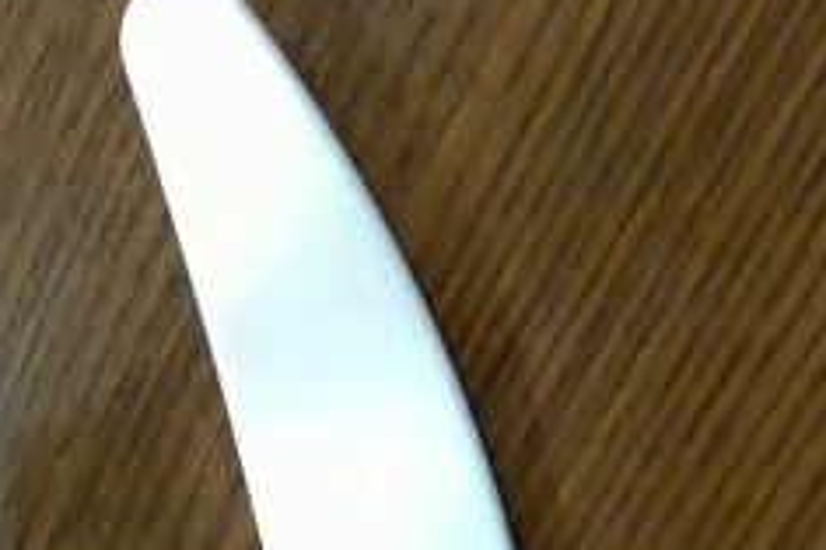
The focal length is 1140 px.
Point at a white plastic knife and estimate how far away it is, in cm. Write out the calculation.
Location: (386, 548)
Edges: (241, 447), (461, 391)
Span in pixels = sqrt((461 - 241)^2 + (447 - 391)^2) = 227 px
Real span: about 2.1 cm
Distance = focal length * real span / span in pixels = 1140 * 2.1 / 227 = 10.5 cm
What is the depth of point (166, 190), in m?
0.10
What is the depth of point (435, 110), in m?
0.10
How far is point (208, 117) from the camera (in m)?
0.10
